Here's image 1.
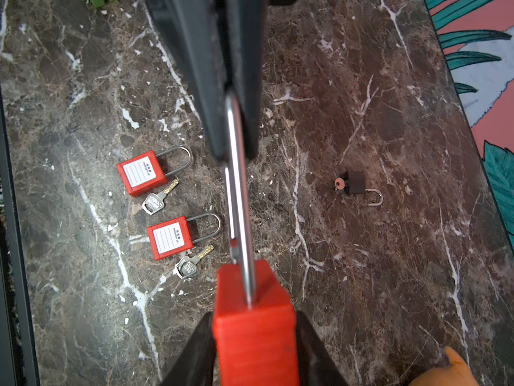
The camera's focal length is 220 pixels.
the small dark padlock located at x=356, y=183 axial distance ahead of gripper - 9.4 inches
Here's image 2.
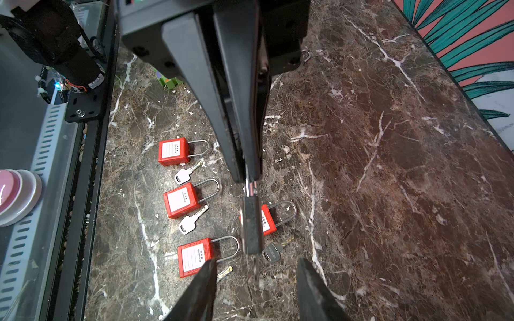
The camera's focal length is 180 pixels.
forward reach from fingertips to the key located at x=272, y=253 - 4.8 inches
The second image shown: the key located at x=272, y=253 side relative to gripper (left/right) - right
